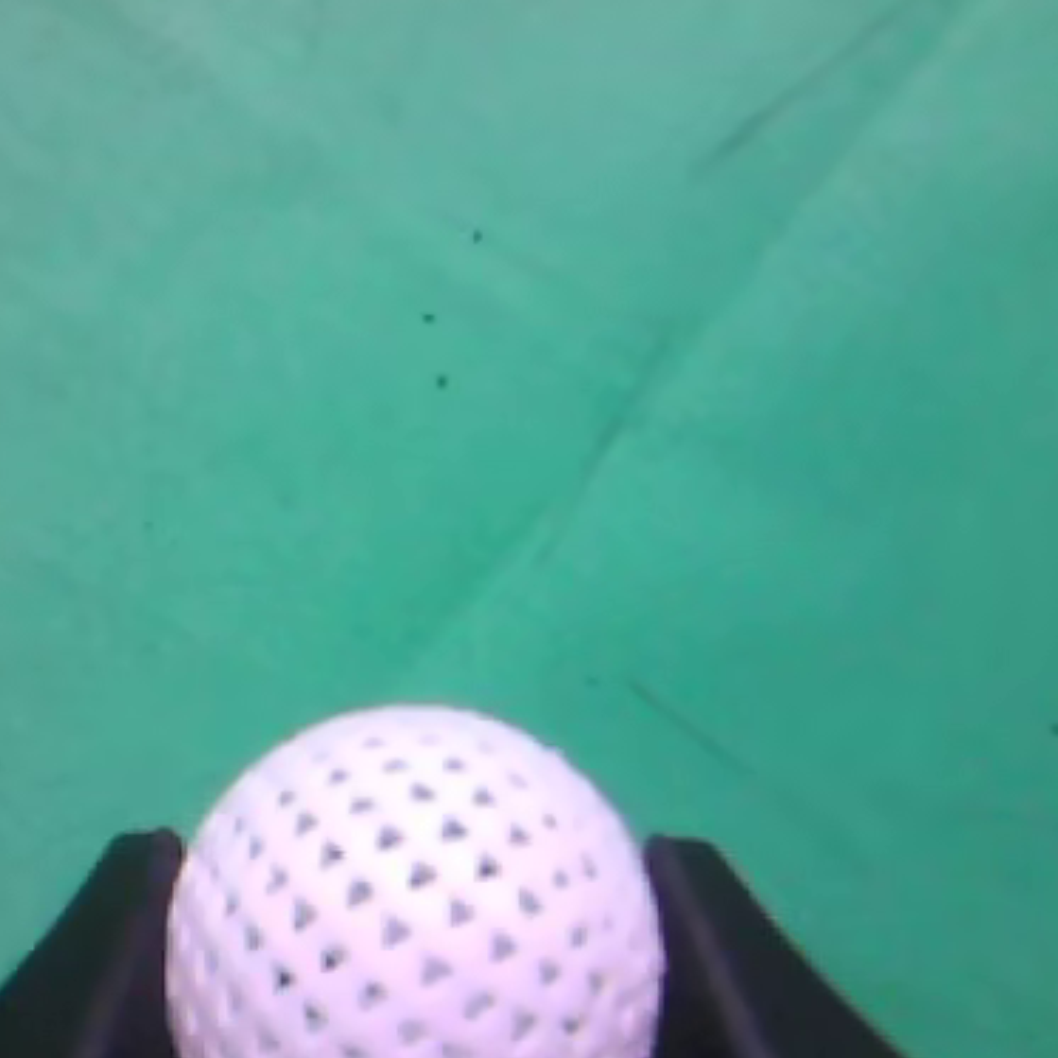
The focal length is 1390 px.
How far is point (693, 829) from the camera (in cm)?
14.9
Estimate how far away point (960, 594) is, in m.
0.15
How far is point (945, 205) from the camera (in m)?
0.15
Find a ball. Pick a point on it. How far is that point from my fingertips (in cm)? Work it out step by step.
Where the fingertips would meet: pixel (423, 951), depth ~ 12.0 cm
Ball: pixel (412, 971), depth ~ 9.0 cm
Ahead = object depth - fingertip depth = 9.0 - 12.0 = -3.0 cm
Right of the fingertips ~ -0.1 cm
Down from the fingertips ~ -0.7 cm
Distance = sqrt(ahead**2 + right**2 + down**2) = sqrt((-3.0)**2 + (-0.1)**2 + (-0.7)**2) = 3.1 cm
